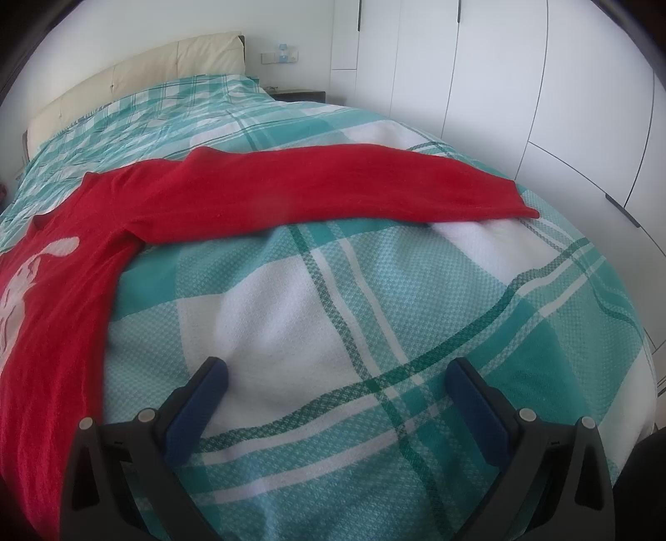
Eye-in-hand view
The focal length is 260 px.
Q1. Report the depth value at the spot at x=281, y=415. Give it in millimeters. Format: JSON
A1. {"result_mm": 78}

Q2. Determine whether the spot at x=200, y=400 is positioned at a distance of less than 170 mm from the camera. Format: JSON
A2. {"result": true}

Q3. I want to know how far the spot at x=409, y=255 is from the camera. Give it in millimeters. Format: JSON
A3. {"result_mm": 134}

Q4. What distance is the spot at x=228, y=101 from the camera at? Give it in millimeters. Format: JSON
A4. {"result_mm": 669}

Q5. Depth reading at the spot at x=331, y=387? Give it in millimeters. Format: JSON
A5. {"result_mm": 86}

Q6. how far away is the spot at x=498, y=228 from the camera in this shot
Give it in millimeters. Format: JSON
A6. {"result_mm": 150}

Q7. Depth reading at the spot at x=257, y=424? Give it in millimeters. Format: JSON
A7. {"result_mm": 75}

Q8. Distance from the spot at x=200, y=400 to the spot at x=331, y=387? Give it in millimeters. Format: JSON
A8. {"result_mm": 46}

